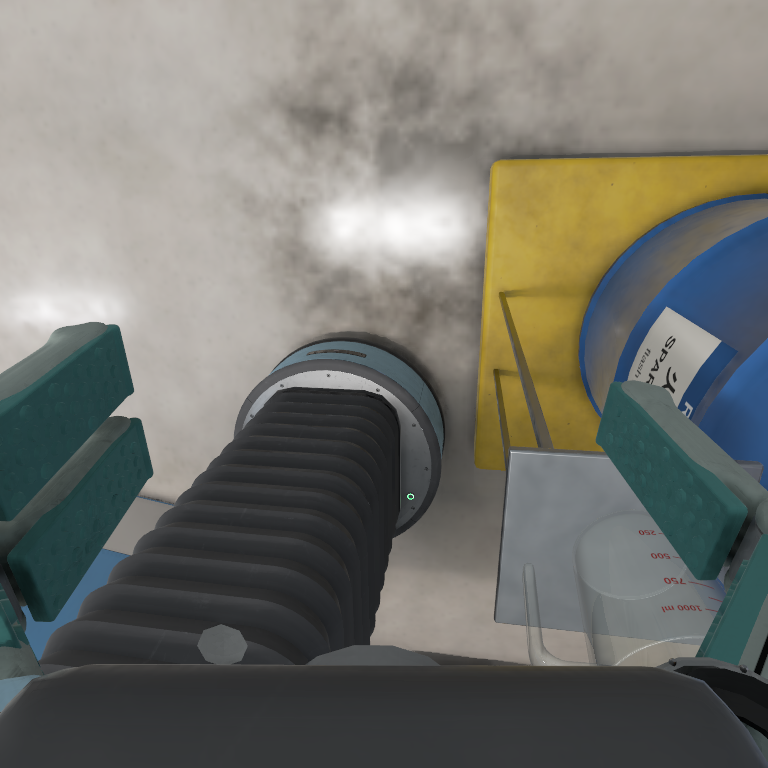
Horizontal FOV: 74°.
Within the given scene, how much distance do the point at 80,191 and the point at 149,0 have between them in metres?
0.47

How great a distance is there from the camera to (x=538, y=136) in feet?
3.60

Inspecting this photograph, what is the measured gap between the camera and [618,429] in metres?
0.13

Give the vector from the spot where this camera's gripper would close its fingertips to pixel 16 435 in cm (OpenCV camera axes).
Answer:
(-6.0, 0.3, -4.6)

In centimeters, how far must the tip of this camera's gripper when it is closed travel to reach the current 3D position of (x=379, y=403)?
94.7

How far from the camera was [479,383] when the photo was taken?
3.962 ft

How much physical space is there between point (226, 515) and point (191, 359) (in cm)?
83.0

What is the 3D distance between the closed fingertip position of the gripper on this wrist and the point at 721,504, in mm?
77

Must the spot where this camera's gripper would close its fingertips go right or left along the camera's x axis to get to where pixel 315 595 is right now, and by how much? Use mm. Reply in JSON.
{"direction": "left", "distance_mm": 77}

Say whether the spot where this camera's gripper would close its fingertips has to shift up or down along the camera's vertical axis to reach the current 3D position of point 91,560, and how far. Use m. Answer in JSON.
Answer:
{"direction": "down", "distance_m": 0.033}

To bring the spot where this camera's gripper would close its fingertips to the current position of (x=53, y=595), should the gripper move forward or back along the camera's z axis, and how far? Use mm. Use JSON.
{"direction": "back", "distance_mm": 34}

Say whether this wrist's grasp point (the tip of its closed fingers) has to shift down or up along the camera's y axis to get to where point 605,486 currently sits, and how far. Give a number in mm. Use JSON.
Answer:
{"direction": "down", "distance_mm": 83}

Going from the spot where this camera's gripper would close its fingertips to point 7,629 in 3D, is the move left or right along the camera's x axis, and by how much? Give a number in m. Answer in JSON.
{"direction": "left", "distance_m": 0.036}

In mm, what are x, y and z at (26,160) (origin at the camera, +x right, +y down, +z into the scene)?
(-909, -568, 1290)

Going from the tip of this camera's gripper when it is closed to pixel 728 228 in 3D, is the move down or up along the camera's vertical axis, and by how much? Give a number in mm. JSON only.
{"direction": "up", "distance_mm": 250}

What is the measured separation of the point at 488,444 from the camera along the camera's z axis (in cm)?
124.9

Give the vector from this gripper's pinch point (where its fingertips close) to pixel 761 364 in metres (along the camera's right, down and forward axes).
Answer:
(0.383, -0.026, 0.379)

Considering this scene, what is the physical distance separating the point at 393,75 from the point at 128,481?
46.96 inches

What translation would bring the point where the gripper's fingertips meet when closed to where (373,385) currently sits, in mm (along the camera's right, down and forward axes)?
(-20, -3, 972)

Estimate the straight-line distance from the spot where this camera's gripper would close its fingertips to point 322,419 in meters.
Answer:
0.86
